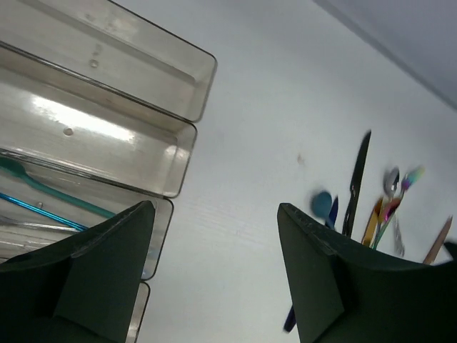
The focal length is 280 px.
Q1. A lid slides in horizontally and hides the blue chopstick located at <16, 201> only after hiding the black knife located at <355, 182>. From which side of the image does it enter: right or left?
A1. right

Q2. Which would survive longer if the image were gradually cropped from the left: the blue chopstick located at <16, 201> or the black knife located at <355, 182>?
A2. the black knife

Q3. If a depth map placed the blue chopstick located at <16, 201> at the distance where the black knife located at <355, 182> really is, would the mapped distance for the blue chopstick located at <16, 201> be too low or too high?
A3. too high

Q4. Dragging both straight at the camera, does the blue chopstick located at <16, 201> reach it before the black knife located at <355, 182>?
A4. yes

